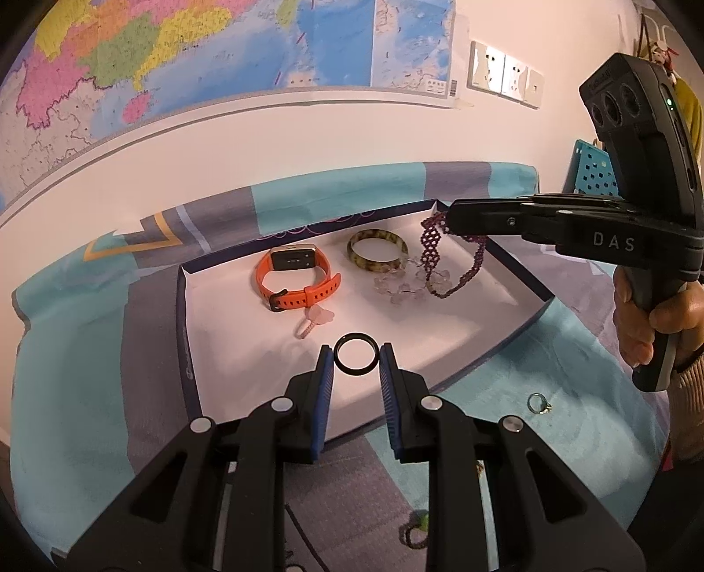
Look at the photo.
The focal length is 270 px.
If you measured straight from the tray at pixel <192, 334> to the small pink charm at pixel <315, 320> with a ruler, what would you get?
10.3 cm
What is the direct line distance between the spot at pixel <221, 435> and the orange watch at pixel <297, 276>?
18.6 cm
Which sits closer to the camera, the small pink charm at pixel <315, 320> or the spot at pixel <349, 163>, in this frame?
the small pink charm at pixel <315, 320>
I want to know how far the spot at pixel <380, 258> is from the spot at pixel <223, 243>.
19.1 cm
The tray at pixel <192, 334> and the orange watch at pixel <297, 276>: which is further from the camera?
the orange watch
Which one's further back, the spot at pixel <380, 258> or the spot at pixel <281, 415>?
the spot at pixel <380, 258>
